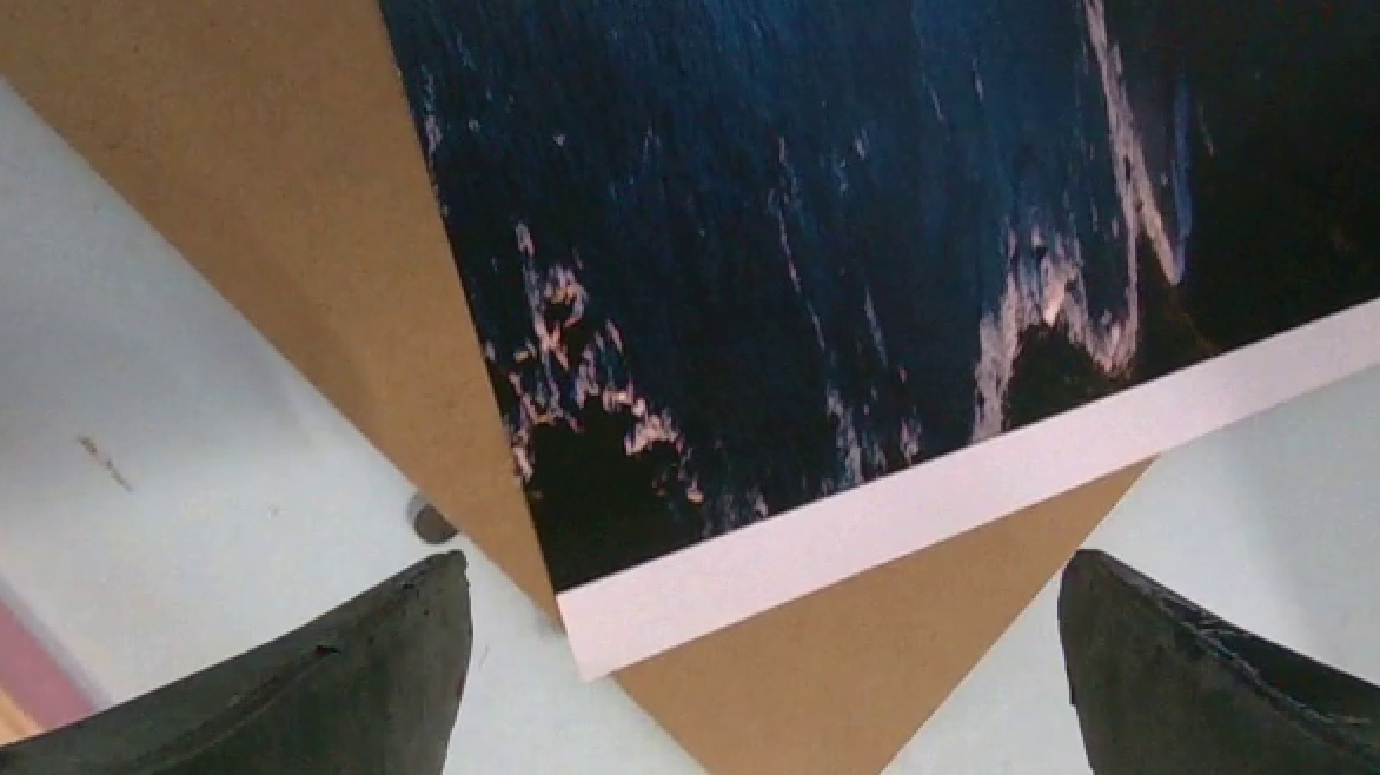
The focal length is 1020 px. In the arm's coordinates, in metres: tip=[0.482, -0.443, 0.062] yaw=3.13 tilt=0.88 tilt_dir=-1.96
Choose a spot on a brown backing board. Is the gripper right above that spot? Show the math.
Brown backing board: at (166, 5)
Spot straight below the gripper: (674, 538)
Gap right in the image ≈ -0.077 m
Gap up in the image ≈ 0.083 m
Image right, in the arm's axes = (cos(yaw), sin(yaw)) = (cos(3.13), sin(3.13)) = (-1.000, 0.012)
Image up, in the arm's axes = (-sin(yaw), cos(yaw)) = (-0.012, -1.000)
Move = gap right * image right + gap up * image up = -0.077 * (-1.000, 0.012) + 0.083 * (-0.012, -1.000) = (0.076, -0.084) m
Target = tip + move = (0.482, -0.443) + (0.076, -0.084) = (0.558, -0.527) m
Length of the move = sqrt(0.076^2 + (-0.084)^2) = 0.113 m
Lined up (within 0.02 m)? 0.113 >= 0.02, so no
